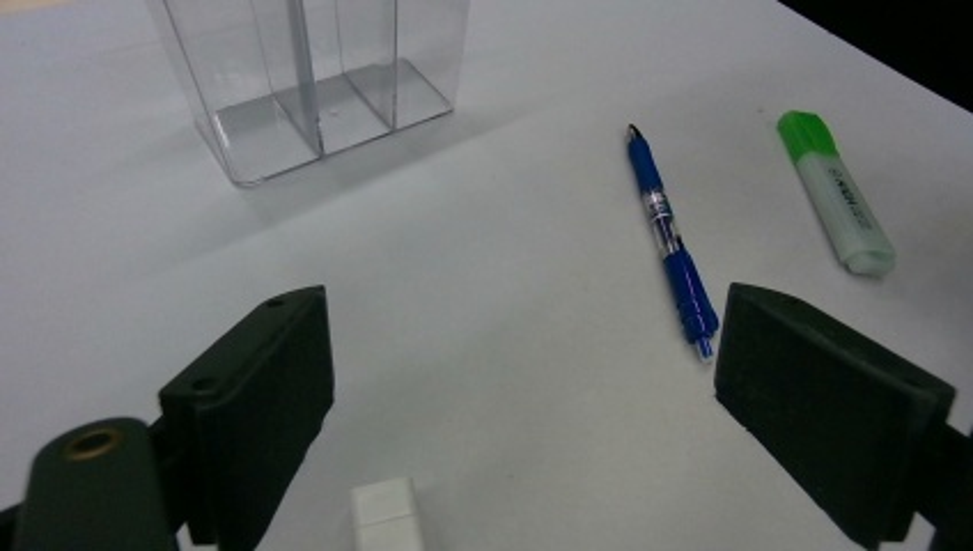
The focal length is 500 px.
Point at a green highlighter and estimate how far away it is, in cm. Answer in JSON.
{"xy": [838, 193], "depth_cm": 27.6}
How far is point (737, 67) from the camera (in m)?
0.365
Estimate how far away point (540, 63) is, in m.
0.329
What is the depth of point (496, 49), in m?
0.330
